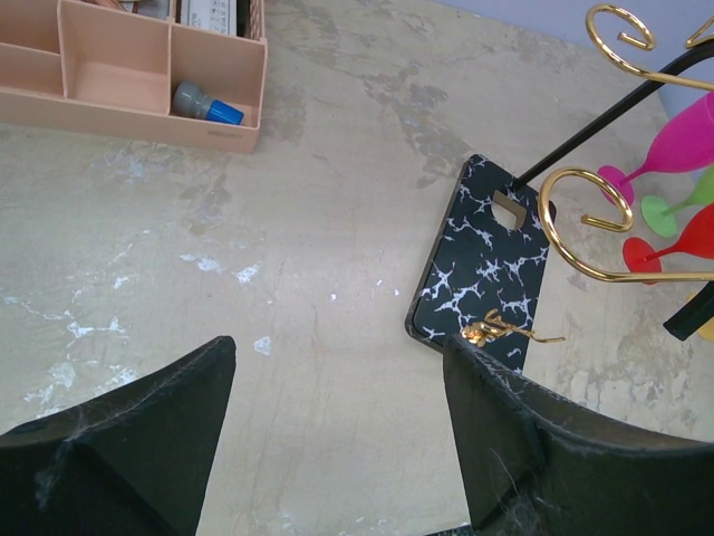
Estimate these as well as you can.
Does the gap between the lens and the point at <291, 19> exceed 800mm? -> No.
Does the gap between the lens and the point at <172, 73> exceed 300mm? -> Yes.
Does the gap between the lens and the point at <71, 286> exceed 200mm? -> Yes.
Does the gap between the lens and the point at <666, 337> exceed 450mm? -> Yes.
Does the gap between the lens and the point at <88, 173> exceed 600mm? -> No.
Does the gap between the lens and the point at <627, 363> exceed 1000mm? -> No.
